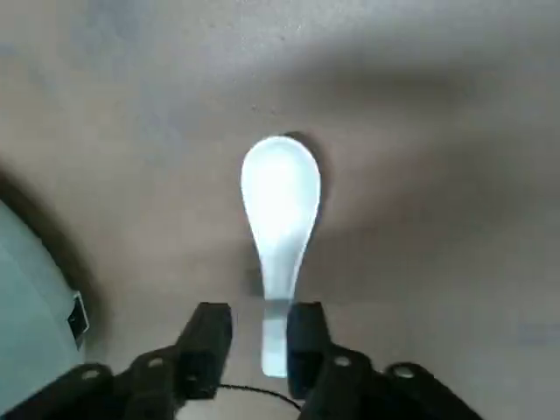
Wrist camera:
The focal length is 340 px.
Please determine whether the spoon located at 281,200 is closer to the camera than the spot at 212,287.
yes

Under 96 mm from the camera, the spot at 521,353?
no

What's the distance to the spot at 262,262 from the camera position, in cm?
about 18 cm

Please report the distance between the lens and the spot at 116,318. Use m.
about 0.24 m

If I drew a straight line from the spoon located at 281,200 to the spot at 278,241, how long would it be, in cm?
about 2 cm

